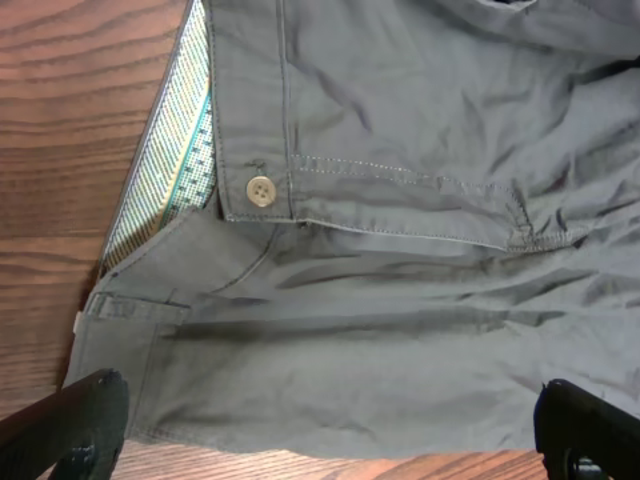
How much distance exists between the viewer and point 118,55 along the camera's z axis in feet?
0.66

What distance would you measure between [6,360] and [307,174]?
171mm

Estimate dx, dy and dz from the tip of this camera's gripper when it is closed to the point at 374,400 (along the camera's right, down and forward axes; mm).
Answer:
(31, 66, 174)

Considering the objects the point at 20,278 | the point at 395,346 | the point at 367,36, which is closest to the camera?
the point at 20,278

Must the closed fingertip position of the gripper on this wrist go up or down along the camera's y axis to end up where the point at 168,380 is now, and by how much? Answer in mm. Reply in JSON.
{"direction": "down", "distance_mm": 41}

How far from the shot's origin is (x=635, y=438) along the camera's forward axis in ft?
0.21

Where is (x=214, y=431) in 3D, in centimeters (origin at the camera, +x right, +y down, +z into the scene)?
(-5.8, 10.6, 24.1)

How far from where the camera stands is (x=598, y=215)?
0.29 metres

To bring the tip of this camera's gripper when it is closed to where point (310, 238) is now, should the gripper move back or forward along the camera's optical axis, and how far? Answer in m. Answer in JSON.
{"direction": "forward", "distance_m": 0.143}

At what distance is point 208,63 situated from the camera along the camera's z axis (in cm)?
21.4

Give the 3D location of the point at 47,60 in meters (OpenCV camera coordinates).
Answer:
(-0.120, -0.079, 0.194)

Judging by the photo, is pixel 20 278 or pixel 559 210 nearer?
pixel 20 278

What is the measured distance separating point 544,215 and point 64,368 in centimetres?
29.3

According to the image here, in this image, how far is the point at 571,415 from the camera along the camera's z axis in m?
0.08

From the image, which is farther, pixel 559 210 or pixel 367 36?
pixel 559 210

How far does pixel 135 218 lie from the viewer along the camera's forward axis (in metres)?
0.22

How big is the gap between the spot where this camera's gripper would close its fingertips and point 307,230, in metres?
0.15

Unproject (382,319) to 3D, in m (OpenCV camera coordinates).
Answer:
(0.039, 0.049, 0.268)

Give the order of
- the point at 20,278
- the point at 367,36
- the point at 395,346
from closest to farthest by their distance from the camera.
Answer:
1. the point at 20,278
2. the point at 367,36
3. the point at 395,346

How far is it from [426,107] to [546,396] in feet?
0.64

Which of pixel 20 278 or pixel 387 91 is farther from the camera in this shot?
pixel 387 91

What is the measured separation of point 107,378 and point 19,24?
0.18m

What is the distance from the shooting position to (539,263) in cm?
28.4

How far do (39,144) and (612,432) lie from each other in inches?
9.05

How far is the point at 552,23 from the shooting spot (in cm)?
25.0

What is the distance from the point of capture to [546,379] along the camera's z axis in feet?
1.02

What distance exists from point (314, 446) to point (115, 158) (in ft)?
0.65
